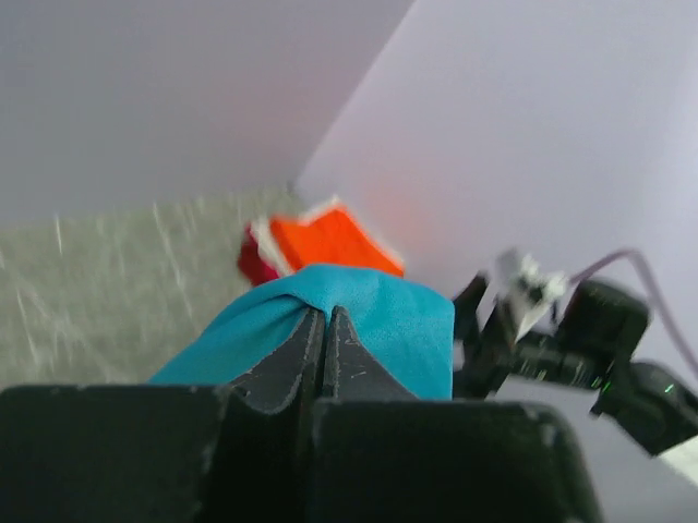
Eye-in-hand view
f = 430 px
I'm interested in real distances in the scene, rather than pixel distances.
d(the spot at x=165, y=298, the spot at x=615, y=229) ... 70.3 cm
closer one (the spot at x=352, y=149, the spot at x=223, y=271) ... the spot at x=223, y=271
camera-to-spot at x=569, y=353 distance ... 43.4 cm
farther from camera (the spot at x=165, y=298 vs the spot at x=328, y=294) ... the spot at x=165, y=298
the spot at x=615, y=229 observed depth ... 66.2 cm
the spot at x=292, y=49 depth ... 64.6 cm
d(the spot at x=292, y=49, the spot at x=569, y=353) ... 56.3 cm
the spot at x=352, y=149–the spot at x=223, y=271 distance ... 37.8 cm
